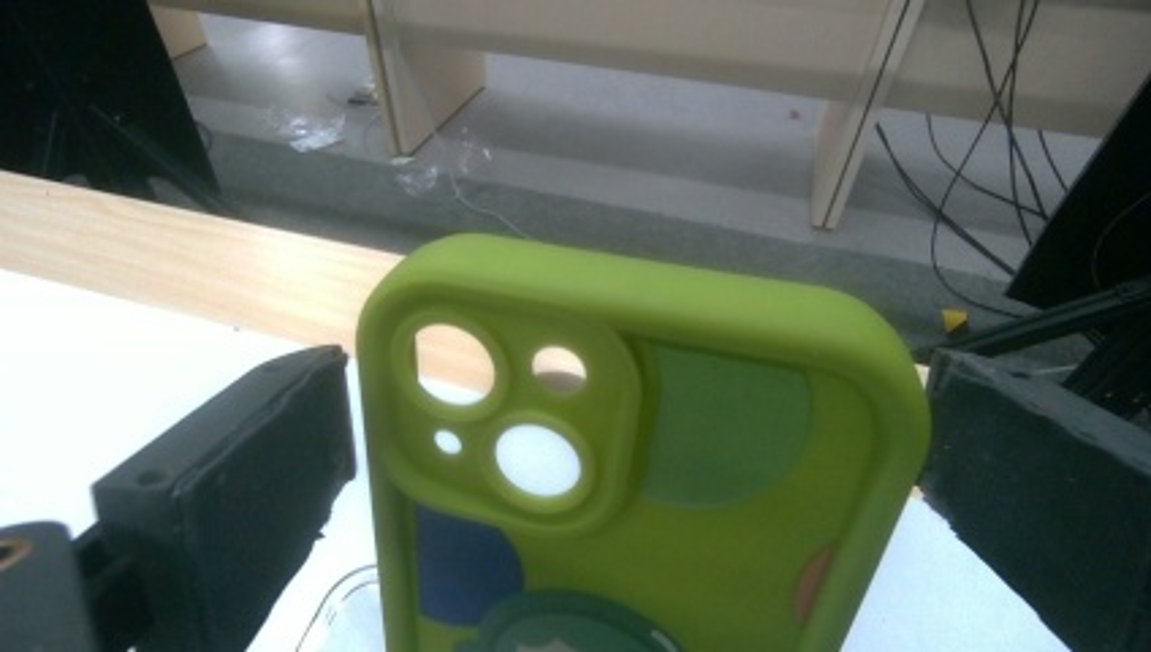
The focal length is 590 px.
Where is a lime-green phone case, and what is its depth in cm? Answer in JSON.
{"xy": [652, 449], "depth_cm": 8.2}
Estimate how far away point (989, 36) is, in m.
1.103
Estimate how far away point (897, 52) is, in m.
1.173
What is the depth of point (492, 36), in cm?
144.8
